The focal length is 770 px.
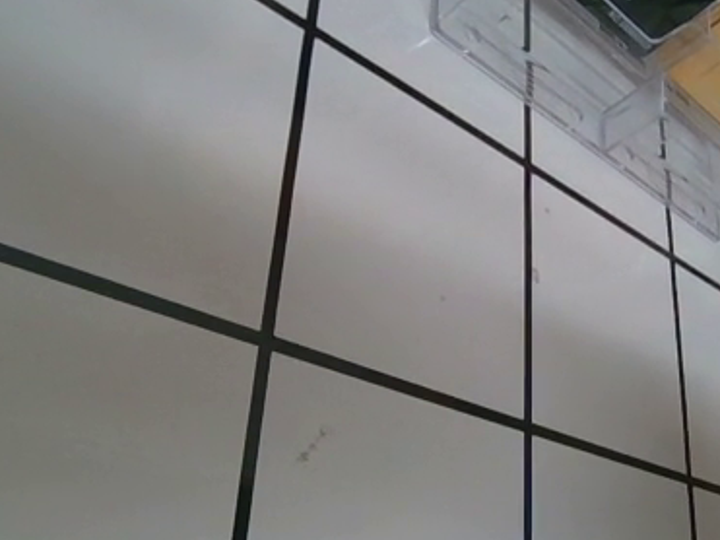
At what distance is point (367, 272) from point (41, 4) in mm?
104

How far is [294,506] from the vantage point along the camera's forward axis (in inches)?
7.12

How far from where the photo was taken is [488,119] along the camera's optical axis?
27.9 centimetres

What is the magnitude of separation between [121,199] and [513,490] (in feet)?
0.46

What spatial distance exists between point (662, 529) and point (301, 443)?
0.534 feet

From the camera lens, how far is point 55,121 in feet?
0.57

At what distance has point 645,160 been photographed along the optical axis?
13.63 inches

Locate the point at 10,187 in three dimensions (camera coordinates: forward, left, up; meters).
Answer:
(0.162, 0.072, 0.017)

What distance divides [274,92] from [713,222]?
0.829ft

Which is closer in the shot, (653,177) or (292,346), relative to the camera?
(292,346)

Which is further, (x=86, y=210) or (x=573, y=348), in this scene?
(x=573, y=348)

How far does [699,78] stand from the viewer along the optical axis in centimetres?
32.7

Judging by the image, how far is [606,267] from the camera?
301 mm

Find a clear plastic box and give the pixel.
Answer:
[577, 82]

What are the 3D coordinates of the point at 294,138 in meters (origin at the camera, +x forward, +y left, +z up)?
(0.216, 0.018, 0.036)

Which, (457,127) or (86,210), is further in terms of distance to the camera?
(457,127)

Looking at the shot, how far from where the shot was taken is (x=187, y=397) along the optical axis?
172mm

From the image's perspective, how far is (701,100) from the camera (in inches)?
13.37
